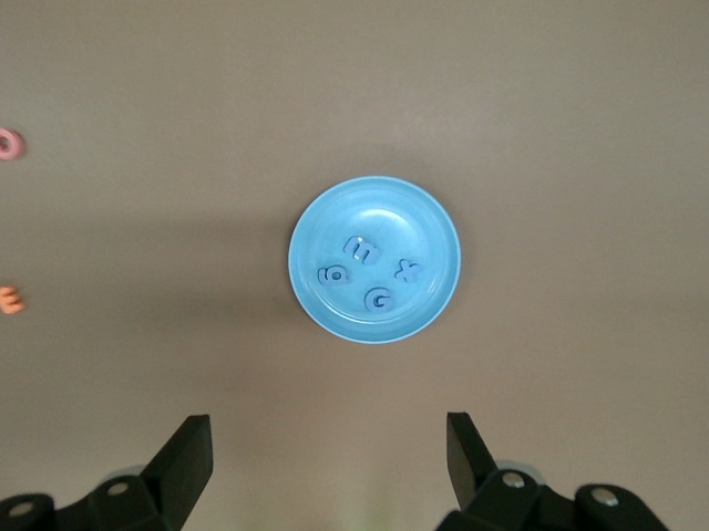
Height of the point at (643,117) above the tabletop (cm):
0
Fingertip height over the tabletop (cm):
36
